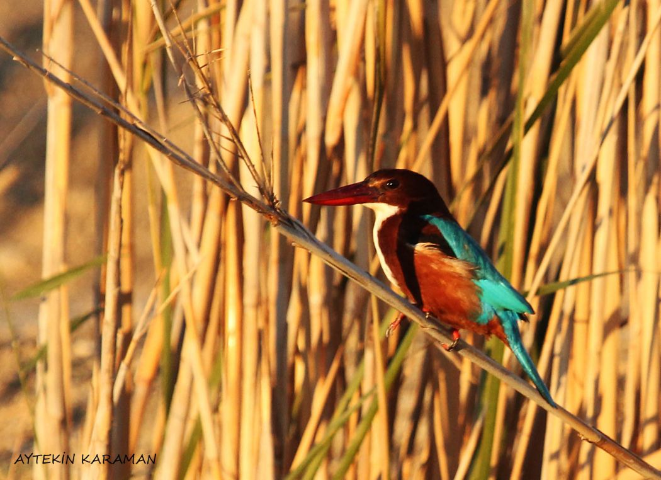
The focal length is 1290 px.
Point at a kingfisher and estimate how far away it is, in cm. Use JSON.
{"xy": [438, 260], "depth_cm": 94.8}
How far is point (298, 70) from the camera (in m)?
0.96
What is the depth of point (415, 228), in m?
0.97
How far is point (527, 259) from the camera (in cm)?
99.0
